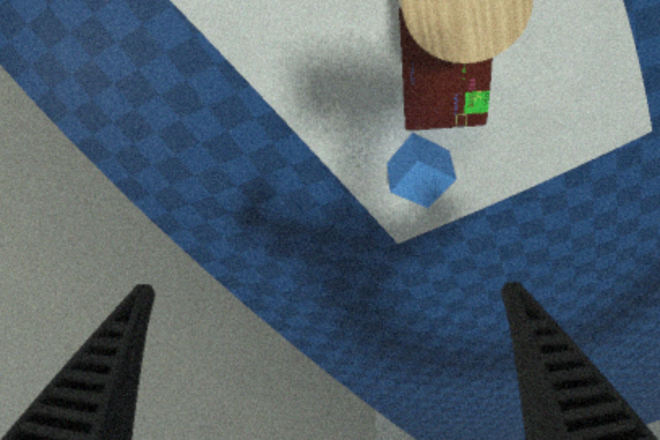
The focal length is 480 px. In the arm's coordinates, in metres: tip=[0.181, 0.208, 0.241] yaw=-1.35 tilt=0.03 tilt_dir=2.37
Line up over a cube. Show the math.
Cube: pixel (420, 171)
Spot straight below the gripper: (333, 3)
Error right in the picture ~ 0.052 m
Error up in the picture ~ -0.094 m
Picture right, in the arm's axes = (cos(yaw), sin(yaw)) = (cos(-1.35), sin(-1.35)) = (0.219, -0.976)
Picture up, in the arm's axes = (-sin(yaw), cos(yaw)) = (0.976, 0.219)
Move = error right * picture right + error up * picture up = 0.052 * (0.219, -0.976) + (-0.094) * (0.976, 0.219) = (-0.080, -0.071) m
New position = tip + move = (0.181, 0.208) + (-0.080, -0.071) = (0.101, 0.137) m
Length of the move = sqrt((-0.080)**2 + (-0.071)**2) = 0.107 m
Lined up before moving (within 0.02 m)? 0.107 >= 0.02, so no
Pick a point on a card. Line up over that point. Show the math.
Card: pixel (441, 88)
Spot straight below the gripper: (333, 3)
Error right in the picture ~ 0.064 m
Error up in the picture ~ -0.053 m
Picture right, in the arm's axes = (cos(yaw), sin(yaw)) = (cos(-1.35), sin(-1.35)) = (0.219, -0.976)
Picture up, in the arm's axes = (-sin(yaw), cos(yaw)) = (0.976, 0.219)
Move = error right * picture right + error up * picture up = 0.064 * (0.219, -0.976) + (-0.053) * (0.976, 0.219) = (-0.038, -0.074) m
New position = tip + move = (0.181, 0.208) + (-0.038, -0.074) = (0.143, 0.134) m
Length of the move = sqrt((-0.038)**2 + (-0.074)**2) = 0.083 m
Lined up before moving (within 0.02 m)? 0.083 >= 0.02, so no
